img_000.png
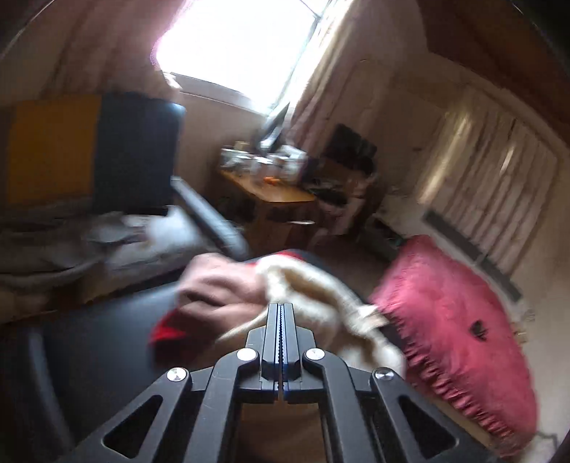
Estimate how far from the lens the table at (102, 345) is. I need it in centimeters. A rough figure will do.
approx. 28 cm
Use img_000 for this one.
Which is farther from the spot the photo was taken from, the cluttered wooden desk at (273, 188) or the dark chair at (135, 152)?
the cluttered wooden desk
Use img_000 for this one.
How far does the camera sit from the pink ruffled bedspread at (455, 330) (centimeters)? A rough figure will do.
approx. 79 cm
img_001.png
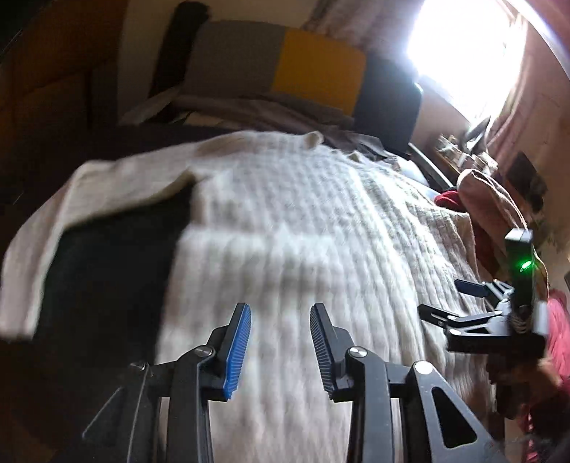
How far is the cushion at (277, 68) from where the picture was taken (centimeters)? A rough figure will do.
approx. 81 cm
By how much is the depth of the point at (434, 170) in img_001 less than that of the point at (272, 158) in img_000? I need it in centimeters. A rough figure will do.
53 cm
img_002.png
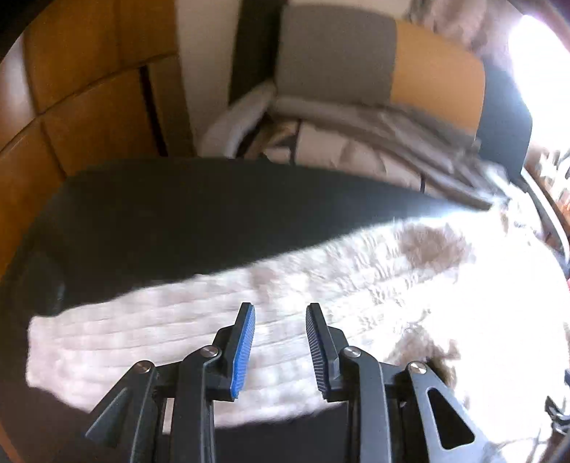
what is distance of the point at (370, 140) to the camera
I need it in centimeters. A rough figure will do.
approx. 55 cm
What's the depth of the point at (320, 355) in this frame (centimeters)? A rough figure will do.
approx. 8 cm
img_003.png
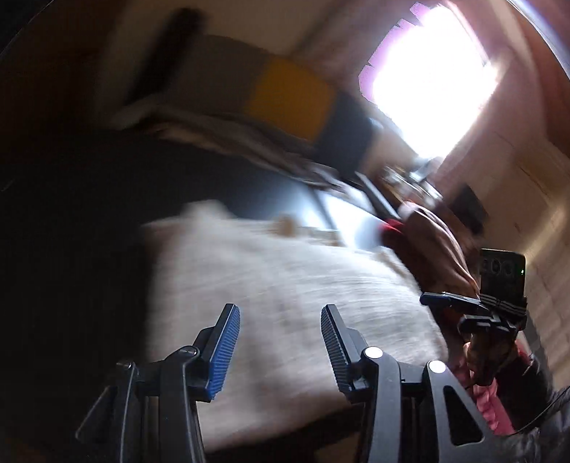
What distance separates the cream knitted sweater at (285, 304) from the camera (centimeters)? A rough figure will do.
approx. 22 cm
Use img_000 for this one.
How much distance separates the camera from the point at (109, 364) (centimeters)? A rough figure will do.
approx. 26 cm
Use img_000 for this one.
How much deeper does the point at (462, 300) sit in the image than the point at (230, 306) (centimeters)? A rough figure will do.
approx. 77 cm
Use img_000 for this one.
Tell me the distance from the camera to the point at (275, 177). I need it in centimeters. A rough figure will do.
approx. 143 cm
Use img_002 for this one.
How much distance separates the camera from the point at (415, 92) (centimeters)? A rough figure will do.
approx. 60 cm
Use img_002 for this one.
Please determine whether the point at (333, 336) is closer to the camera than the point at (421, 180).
yep
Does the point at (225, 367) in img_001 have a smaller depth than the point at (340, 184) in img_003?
yep
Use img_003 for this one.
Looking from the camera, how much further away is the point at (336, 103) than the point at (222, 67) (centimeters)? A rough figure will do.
approx. 25 cm
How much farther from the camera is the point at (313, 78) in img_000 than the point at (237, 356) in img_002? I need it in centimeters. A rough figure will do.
127 cm
